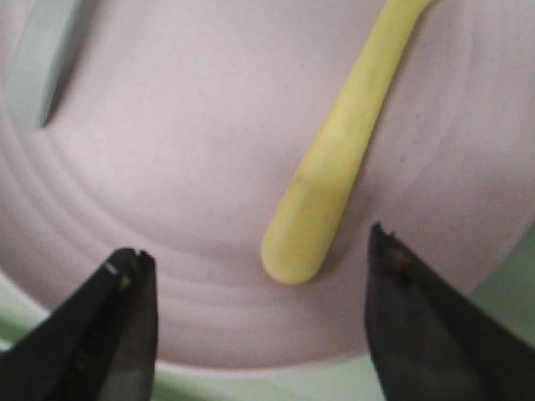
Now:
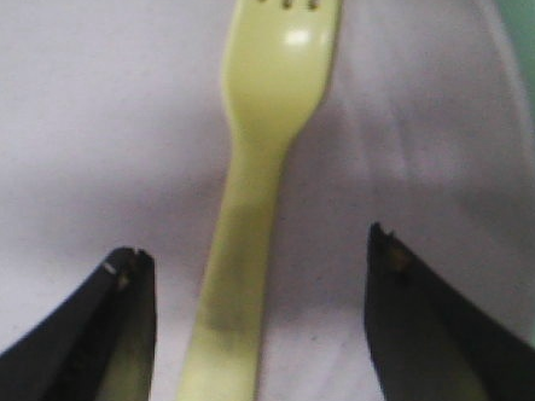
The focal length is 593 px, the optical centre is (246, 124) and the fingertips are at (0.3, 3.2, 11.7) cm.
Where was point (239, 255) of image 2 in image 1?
[374, 69]
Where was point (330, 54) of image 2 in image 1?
out of view
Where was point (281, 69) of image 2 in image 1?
out of view
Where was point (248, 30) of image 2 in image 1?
out of view
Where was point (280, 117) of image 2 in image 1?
out of view
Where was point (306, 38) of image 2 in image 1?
out of view
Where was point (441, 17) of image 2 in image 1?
out of view
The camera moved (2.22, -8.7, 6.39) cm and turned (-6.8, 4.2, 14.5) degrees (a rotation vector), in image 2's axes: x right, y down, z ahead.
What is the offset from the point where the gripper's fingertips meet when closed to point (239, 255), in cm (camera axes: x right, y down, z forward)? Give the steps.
Same point in image 1: (374, 69)
Lens distortion: small
Without the rotation = (374, 69) rotated by (6.8, -4.2, -14.5) degrees = (305, -27)
Shift in y = -27 − 255 = -282 px
Pixels from centre = -27 − 124 = -151 px
Depth = (focal length × move down − pixels from centre × move ahead) ÷ shift = (593 × (-8.7) − (-151) × 6.39) ÷ (-282) = (-5159.1 − (-964.89)) ÷ (-282) = -4194.21 ÷ (-282) = 14.9 cm
Right of the camera = (x − centre x) × depth ÷ focal length = (239 − 246) × 14.9 ÷ 593 = -0.2 cm
Down from the camera = (y − centre y) × depth ÷ focal length = (255 − 124) × 14.9 ÷ 593 = 3.3 cm
Offset = (right, down, depth) − fingertips = (-0.2, 3.3, 14.9) − (0.3, 3.2, 11.7) = (-0.5, 0.1, 3.2) cm
Would the fingertips close on that exact spot? no
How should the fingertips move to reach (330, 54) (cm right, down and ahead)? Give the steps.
Same point in image 1: out of view, so can't triangulate
Depth ≈ 14.6 cm
Right of the camera = (x − centre x) × depth ÷ focal length = (330 − 246) × 14.6 ÷ 593 = 2.1 cm
Down from the camera = (y − centre y) × depth ÷ focal length = (54 − 124) × 14.6 ÷ 593 = -1.7 cm
Offset = (right, down, depth) − fingertips = (2.1, -1.7, 14.6) − (0.3, 3.2, 11.7) = (1.8, -4.9, 2.9) cm
Would the fingertips close on that exact spot? no
